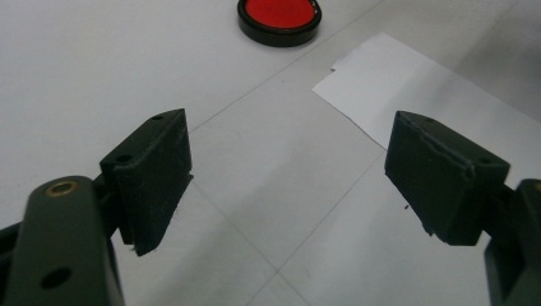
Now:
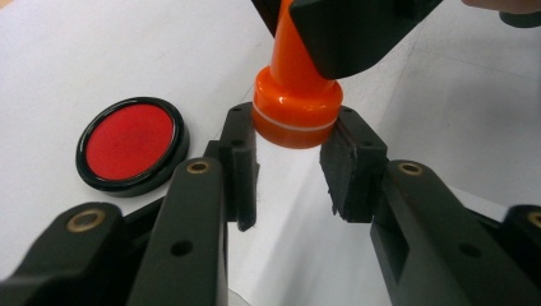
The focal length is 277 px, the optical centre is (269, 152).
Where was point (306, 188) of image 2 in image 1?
[404, 77]
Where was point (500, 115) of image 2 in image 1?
out of view
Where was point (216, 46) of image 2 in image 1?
out of view
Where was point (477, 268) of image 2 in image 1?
on the gripper
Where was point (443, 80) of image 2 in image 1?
[516, 48]
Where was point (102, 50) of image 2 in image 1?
out of view
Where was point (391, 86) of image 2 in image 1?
[475, 40]
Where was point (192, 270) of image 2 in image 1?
on the gripper
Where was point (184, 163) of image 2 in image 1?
on the gripper
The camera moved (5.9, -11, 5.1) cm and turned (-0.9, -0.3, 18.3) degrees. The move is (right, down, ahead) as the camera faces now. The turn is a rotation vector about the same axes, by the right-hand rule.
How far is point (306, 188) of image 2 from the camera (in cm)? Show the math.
Match in image 1: (404, 77)
Lens distortion: small
Corrected for the turn = (404, 77) rotated by (0.9, 0.3, -18.3) degrees = (375, 33)
Disparity in y = 33 - 188 = -155 px
Pixels from centre = 33 - 152 = -119 px
Depth = (focal length · move down - pixels from centre · move ahead) / disparity = (277 · (-11) - (-119) · 5.1) / (-155) = (-3047 - (-606.9)) / (-155) = -2440.1 / (-155) = 15.7 cm
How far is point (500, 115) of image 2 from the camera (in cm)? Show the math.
Match in image 1: out of view, so can't triangulate
Depth by eye ≈ 17.0 cm
